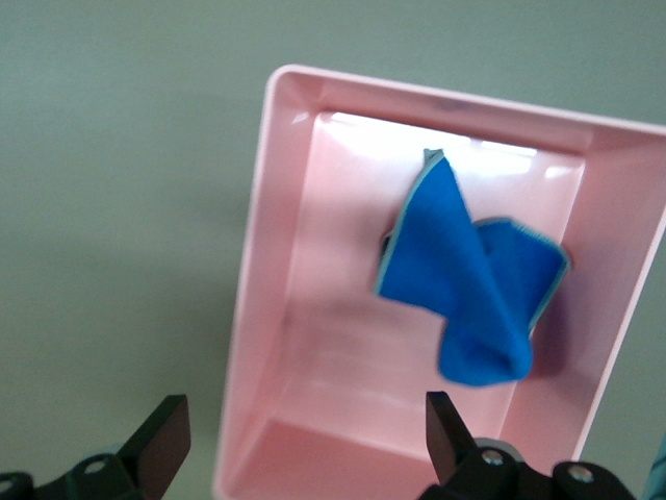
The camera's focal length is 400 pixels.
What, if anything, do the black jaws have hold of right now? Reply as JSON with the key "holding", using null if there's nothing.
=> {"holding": null}
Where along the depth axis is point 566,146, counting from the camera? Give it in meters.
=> 0.297 m
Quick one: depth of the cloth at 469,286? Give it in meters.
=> 0.288 m
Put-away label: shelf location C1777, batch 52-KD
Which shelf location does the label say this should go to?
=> It should go to shelf location C1777.
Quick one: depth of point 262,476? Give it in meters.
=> 0.333 m
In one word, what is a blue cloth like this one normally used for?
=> Cleaning
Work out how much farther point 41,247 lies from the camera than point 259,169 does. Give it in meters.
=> 0.149 m
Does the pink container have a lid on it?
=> No, it's open.
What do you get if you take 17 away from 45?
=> 28
